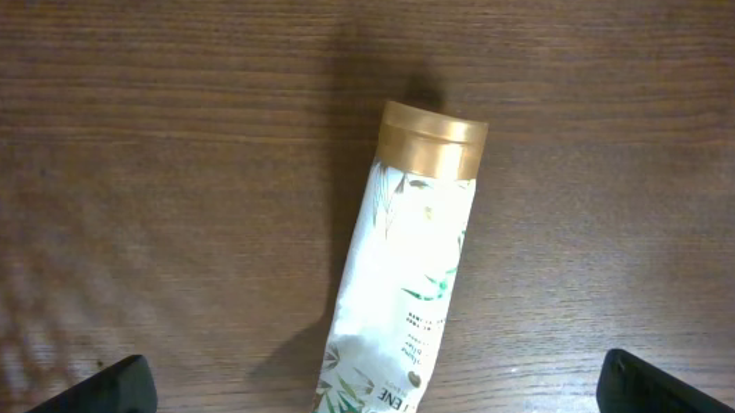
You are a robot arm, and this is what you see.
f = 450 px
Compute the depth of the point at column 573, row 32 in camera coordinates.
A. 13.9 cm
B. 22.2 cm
B
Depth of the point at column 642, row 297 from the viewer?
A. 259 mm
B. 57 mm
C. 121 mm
A
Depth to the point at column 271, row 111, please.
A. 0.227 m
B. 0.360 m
A
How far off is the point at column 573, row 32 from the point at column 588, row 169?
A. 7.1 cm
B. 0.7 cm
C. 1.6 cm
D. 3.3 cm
A
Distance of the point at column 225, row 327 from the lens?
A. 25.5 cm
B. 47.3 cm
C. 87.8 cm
A
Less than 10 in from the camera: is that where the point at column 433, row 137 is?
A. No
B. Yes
B
